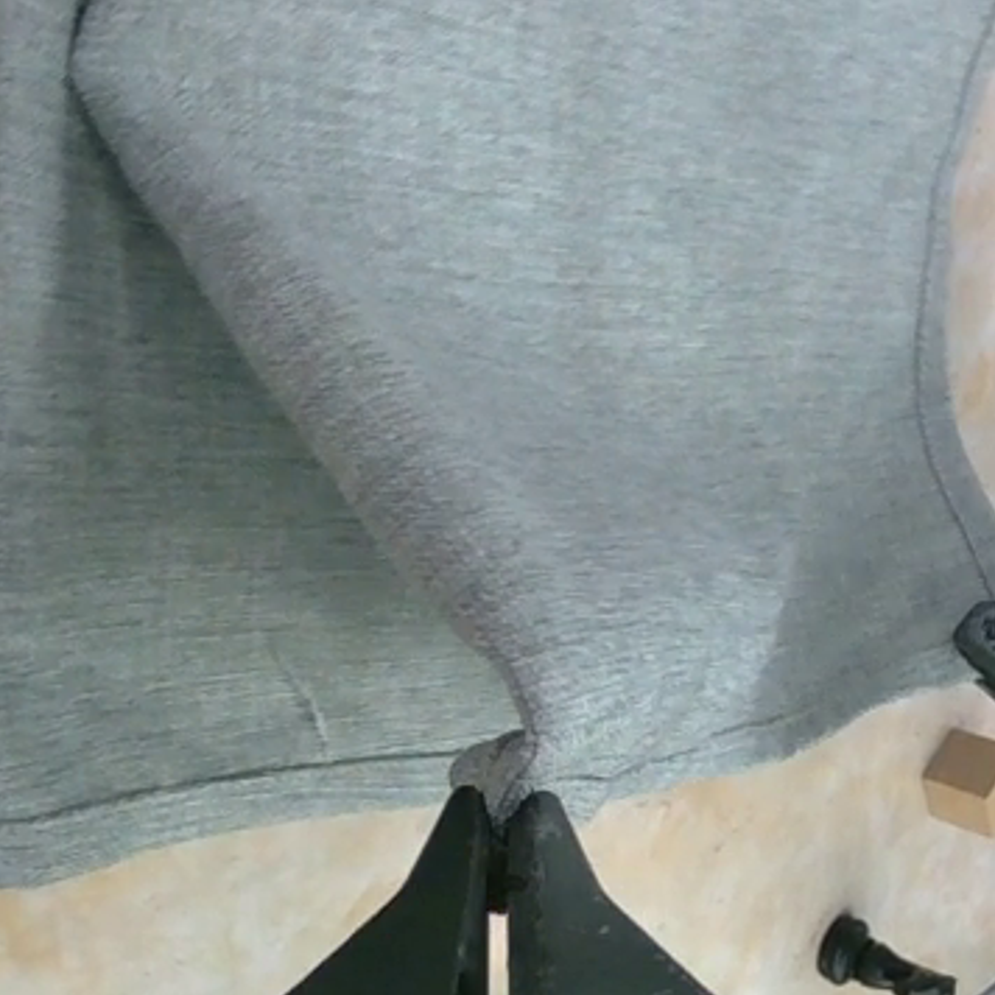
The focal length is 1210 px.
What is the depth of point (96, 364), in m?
0.175
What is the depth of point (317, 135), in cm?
18.9
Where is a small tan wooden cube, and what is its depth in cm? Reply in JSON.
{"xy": [976, 764], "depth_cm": 43.1}
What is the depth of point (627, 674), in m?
0.159
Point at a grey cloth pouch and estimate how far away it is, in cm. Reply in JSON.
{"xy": [465, 468], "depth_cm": 15.3}
